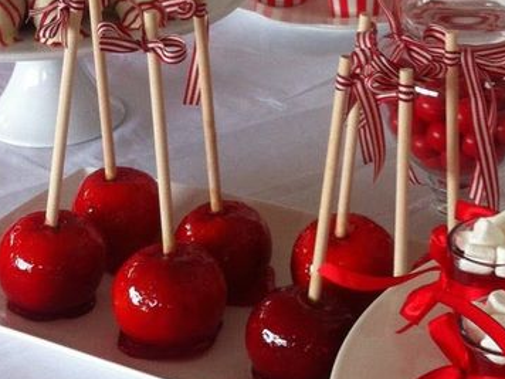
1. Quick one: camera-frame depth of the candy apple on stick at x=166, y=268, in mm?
1167
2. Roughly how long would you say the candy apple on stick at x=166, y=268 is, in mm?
194
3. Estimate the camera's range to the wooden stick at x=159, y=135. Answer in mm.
1165
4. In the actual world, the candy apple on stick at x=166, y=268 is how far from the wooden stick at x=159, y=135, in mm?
75
